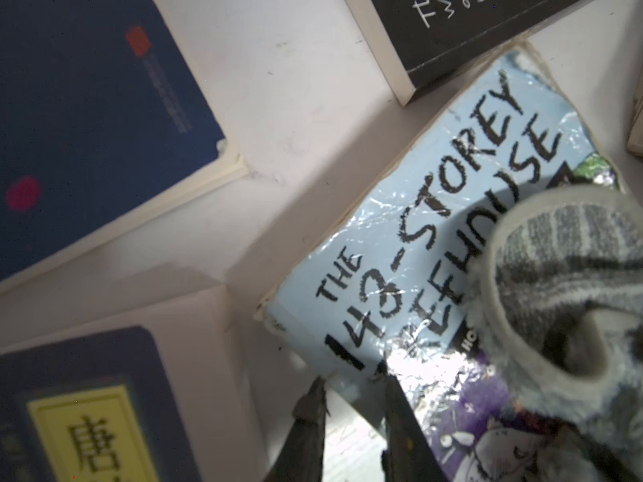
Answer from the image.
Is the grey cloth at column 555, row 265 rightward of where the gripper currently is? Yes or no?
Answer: yes
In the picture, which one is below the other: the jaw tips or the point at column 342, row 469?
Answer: The point at column 342, row 469 appears below the jaw tips in the picture.
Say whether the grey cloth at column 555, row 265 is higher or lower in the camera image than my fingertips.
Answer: The grey cloth at column 555, row 265 is higher in the camera image.
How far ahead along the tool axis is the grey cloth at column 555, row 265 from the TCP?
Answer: Around 18 millimeters to go.
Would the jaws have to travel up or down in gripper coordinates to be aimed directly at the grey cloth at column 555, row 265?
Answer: Move the gripper up.
